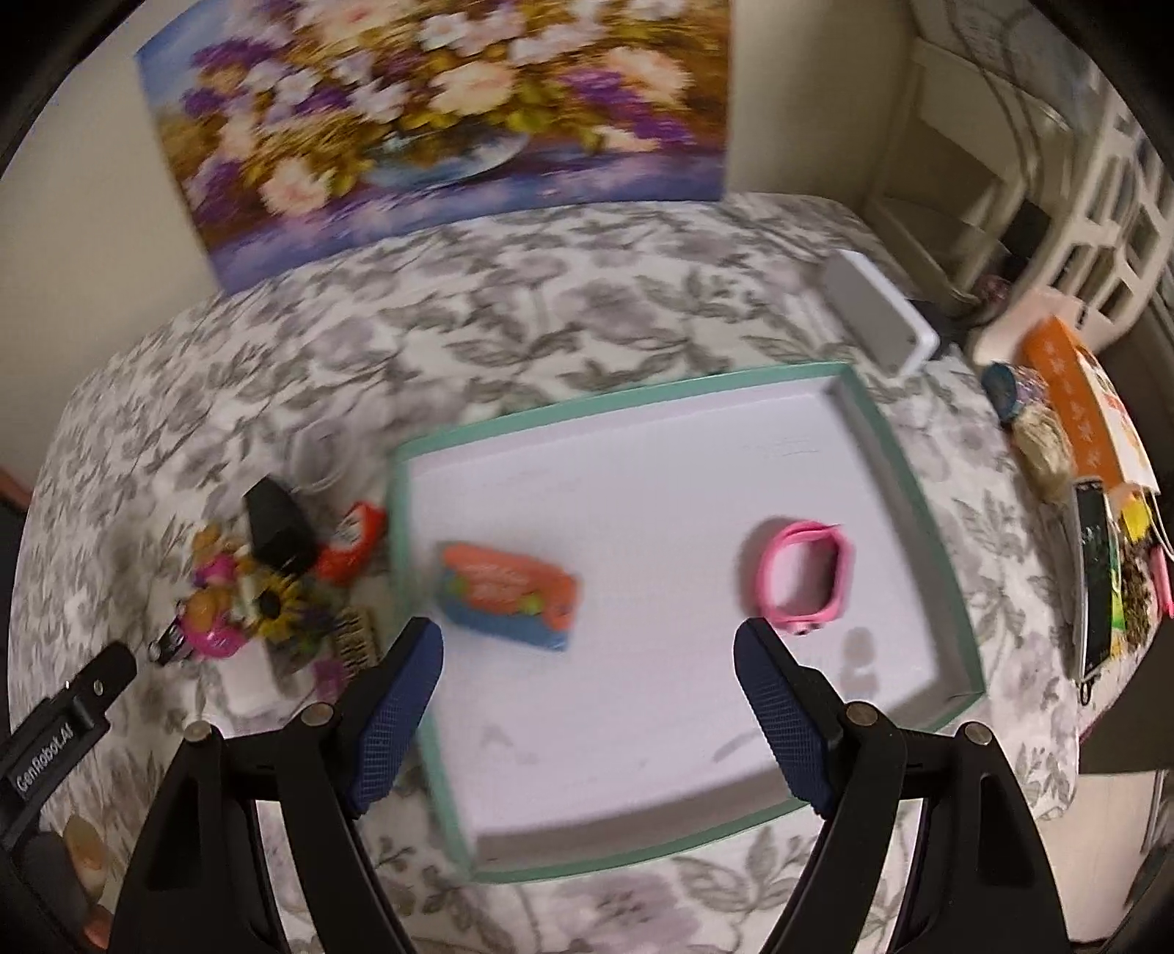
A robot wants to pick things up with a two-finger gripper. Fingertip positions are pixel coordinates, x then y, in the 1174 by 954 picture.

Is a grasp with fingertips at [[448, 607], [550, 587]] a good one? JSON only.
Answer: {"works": false, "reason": "too_narrow"}

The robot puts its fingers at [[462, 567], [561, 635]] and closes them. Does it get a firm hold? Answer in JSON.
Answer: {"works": false, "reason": "too_narrow"}

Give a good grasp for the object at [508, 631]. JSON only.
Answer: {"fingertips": [[493, 660], [525, 542]]}

